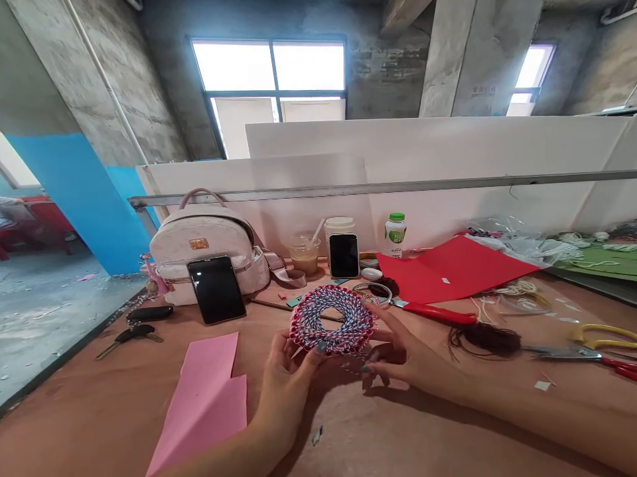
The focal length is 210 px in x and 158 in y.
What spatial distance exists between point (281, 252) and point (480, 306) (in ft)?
1.750

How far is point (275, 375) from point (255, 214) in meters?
0.514

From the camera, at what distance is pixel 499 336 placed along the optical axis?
0.344 metres

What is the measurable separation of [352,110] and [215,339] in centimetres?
410.3

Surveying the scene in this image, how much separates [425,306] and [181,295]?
1.592ft

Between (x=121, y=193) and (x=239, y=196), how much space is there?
1972mm

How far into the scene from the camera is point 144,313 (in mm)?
449

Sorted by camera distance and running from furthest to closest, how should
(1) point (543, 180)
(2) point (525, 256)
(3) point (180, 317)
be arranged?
(1) point (543, 180) > (2) point (525, 256) > (3) point (180, 317)

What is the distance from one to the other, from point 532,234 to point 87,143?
2.477m

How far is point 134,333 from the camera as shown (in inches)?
15.76

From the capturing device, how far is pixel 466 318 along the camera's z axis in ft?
1.240

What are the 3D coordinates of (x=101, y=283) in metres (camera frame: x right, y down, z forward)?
(-2.466, 0.670, 2.389)

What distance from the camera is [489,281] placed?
1.623 feet

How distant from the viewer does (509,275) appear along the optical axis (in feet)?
1.635

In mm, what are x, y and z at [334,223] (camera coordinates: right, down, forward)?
(42, -54, 555)

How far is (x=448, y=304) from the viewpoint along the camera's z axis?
45.1 cm

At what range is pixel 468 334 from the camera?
0.359 m

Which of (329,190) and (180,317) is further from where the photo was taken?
(329,190)

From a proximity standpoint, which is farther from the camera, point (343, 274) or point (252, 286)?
point (343, 274)

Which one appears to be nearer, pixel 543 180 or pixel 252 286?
pixel 252 286

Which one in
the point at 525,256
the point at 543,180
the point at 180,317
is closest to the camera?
the point at 180,317

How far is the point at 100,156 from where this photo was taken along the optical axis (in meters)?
1.545

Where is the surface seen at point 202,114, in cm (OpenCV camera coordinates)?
(-156.4, -222.9, 282.2)
